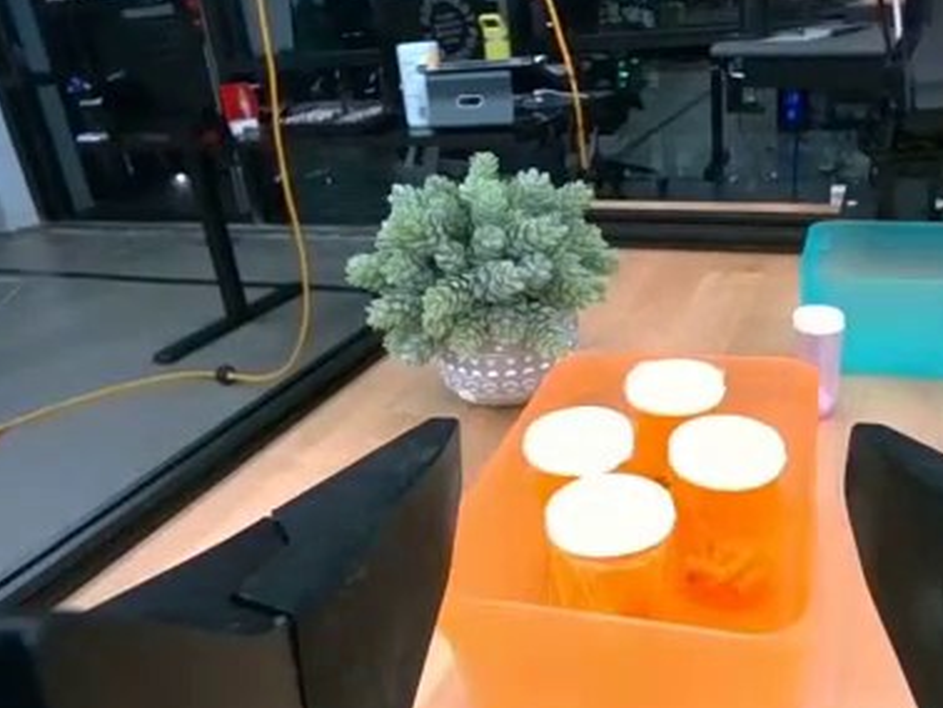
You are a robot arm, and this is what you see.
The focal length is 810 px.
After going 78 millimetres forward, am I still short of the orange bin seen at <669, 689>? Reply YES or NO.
YES
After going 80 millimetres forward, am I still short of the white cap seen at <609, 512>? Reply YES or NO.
YES
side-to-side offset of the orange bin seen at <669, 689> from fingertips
right: 1.5 centimetres
